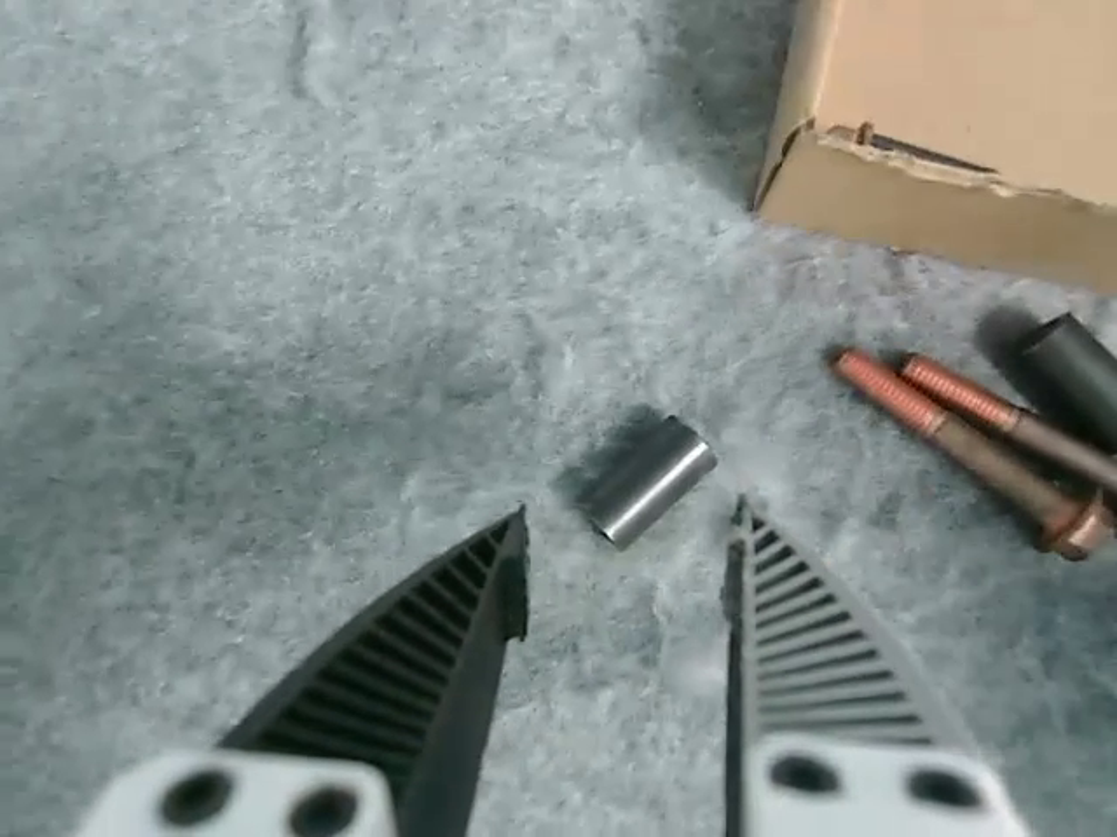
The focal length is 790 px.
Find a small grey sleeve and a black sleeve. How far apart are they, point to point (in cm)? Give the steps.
Small grey sleeve: at (646, 480), depth: about 19.3 cm
Black sleeve: at (1069, 367), depth: about 19.2 cm
Offset across the image: about 10.6 cm
Depth offset = 19.3 - 19.2 = 0.1 cm
Total distance = sqrt(offset across the image^2 + depth offset^2) = sqrt(10.6^2 + 0.1^2) = 10.6 cm
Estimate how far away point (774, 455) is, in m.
0.20
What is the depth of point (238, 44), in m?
0.23
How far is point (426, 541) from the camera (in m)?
0.20
